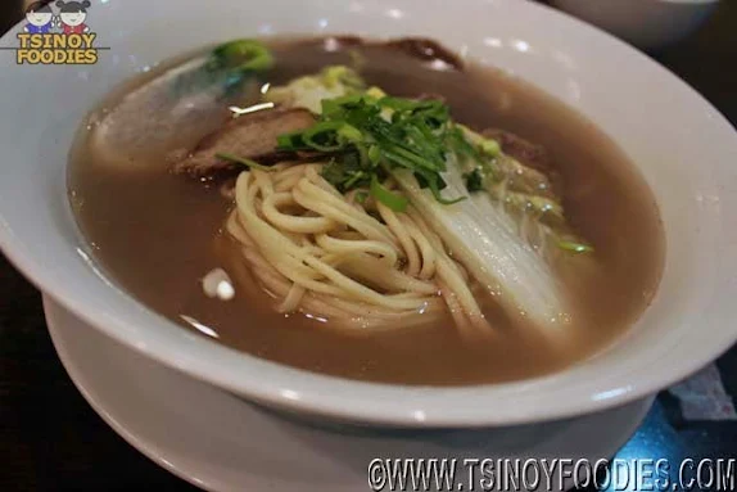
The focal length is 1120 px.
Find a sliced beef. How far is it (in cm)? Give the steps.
Pixel: (244, 141)
Edges: (175, 170), (311, 113)
Apparent size = √((311 - 175)² + (170 - 113)²) = 147 px
Real size ≈ 4.6 cm
Distance from the camera = focal length × real size / apparent size = 1120 × 4.6 / 147 = 35.0 cm
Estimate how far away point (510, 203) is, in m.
0.35
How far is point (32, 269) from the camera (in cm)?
25.9
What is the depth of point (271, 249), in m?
0.32
